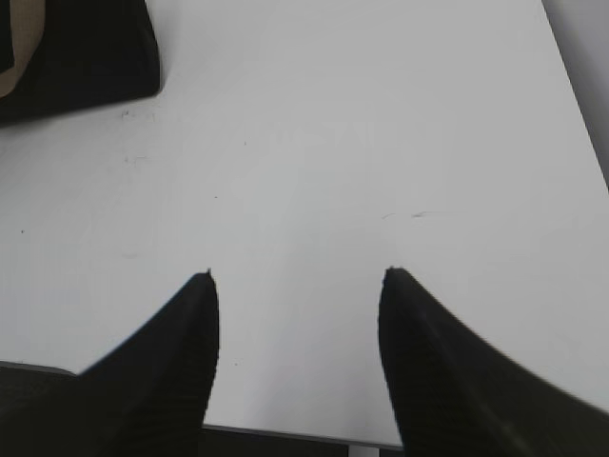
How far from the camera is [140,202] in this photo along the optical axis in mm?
396

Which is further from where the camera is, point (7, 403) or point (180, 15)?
point (180, 15)

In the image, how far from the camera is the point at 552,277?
1.243ft

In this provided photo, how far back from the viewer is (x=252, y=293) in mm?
357

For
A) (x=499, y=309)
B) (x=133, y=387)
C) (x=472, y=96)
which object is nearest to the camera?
(x=133, y=387)

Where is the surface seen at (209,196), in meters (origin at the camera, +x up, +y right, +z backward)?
(0.013, -0.084, -0.403)

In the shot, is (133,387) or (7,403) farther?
(7,403)

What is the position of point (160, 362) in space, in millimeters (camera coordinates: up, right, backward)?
(-25, -24, -78)

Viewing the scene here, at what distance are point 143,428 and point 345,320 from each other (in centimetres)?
29.5

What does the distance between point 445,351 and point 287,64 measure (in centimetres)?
45.9

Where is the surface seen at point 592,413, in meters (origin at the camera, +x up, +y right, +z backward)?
(-0.028, 0.039, -0.064)

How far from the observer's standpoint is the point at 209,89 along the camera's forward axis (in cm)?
47.4

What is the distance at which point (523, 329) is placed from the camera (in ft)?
1.160

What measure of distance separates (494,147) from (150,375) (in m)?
0.439

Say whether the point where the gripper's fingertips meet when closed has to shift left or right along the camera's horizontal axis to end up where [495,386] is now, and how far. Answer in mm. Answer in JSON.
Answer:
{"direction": "right", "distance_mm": 30}

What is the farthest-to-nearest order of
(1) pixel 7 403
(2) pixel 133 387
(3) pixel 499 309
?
(3) pixel 499 309 > (1) pixel 7 403 > (2) pixel 133 387

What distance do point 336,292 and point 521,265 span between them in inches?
6.12

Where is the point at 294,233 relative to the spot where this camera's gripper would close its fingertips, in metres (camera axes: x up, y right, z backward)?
(0.007, -0.009, -0.267)

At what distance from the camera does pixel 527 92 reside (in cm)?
49.6

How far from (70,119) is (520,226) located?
0.418m

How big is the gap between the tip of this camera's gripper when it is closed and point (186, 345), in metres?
0.039

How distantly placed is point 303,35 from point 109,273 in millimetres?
332

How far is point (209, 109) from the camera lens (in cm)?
45.9

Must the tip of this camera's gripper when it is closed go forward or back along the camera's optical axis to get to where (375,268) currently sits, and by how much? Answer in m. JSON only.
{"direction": "forward", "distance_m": 0.253}

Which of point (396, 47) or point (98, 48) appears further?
point (396, 47)

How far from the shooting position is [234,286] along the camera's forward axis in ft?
1.179

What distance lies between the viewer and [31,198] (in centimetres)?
39.2
